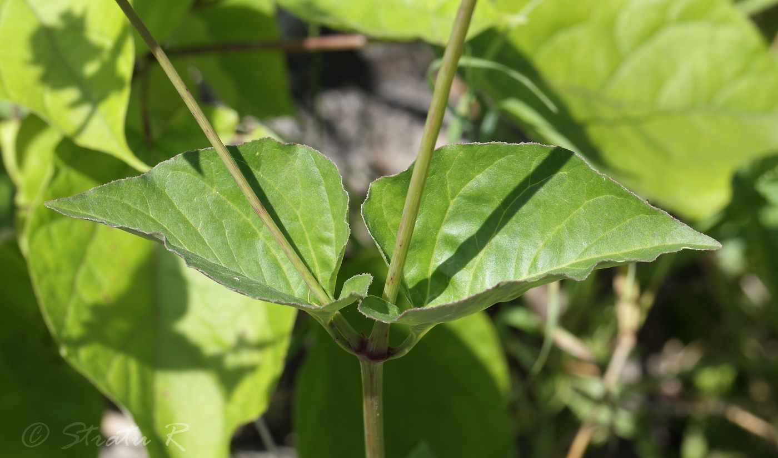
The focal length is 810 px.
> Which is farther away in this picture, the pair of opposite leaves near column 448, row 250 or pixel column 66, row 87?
pixel column 66, row 87
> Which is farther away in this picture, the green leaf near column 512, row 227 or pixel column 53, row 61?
pixel column 53, row 61
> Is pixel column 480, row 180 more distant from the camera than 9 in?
no
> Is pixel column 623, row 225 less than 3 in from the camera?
no
